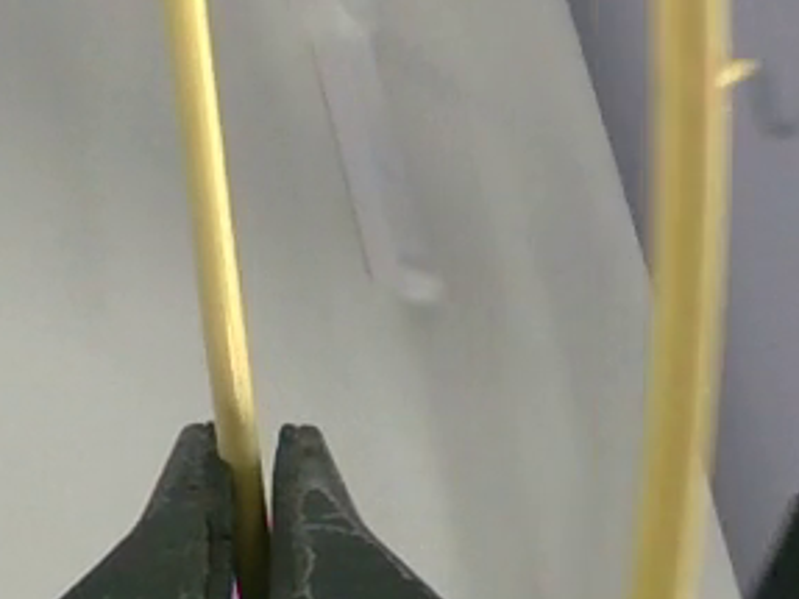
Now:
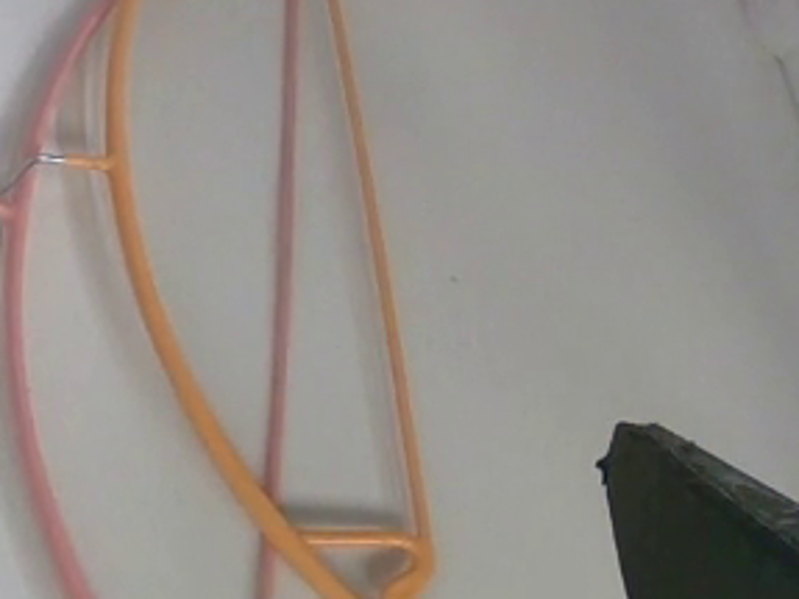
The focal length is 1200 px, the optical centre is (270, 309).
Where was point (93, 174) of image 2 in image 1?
out of view
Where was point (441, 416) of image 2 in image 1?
out of view
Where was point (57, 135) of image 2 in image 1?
out of view
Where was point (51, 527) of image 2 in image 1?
out of view
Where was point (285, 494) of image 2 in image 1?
out of view
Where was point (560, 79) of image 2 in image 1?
[99, 31]
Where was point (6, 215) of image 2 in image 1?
out of view
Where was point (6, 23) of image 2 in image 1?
out of view
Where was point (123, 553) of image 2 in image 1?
out of view
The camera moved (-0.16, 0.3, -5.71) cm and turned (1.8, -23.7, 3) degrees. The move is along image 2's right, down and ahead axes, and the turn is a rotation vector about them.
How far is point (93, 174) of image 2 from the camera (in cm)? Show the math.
Same point in image 1: out of view, so can't triangulate
Depth ≈ 48.5 cm
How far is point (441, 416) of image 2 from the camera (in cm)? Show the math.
Same point in image 1: out of view, so can't triangulate
Depth ≈ 49.7 cm
